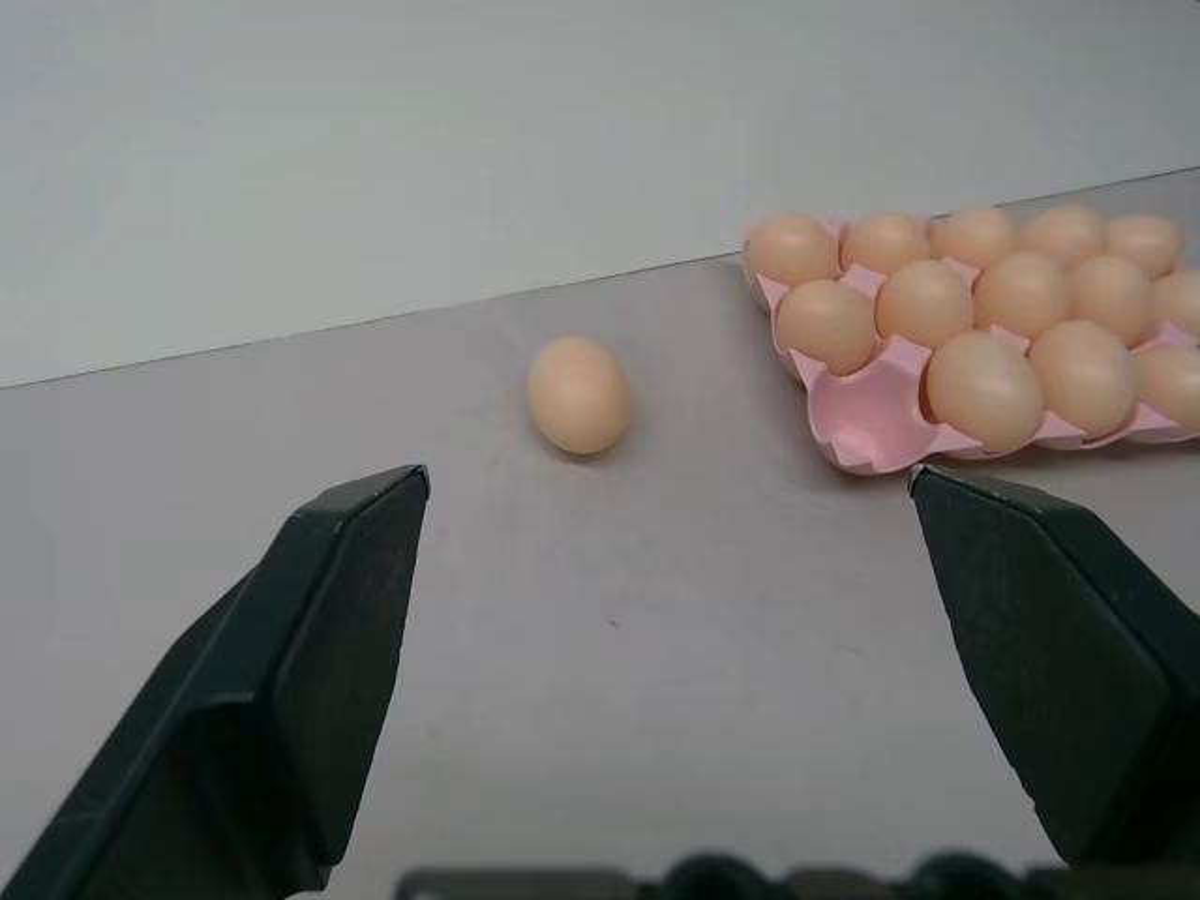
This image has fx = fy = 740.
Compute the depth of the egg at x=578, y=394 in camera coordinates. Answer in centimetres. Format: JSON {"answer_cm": 27.5}
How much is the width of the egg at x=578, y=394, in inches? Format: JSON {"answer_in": 1.7}
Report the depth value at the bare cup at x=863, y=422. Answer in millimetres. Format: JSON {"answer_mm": 301}
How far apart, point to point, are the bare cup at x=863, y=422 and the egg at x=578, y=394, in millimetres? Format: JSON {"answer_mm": 119}
